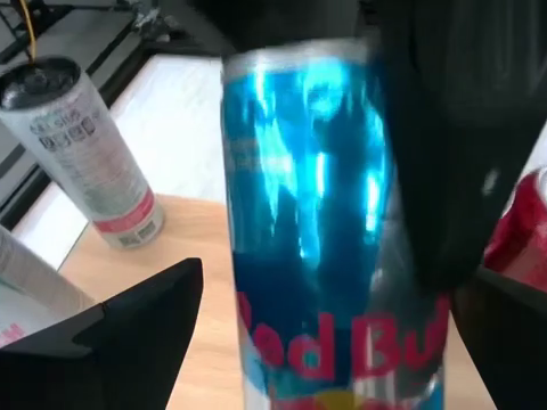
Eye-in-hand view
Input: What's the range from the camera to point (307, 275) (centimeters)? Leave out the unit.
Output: 6.9
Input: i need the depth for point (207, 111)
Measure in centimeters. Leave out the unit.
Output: 51.9
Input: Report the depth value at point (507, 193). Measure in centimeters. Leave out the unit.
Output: 6.0
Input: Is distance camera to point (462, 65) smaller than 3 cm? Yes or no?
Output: No
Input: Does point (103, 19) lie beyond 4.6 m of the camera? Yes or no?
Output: No
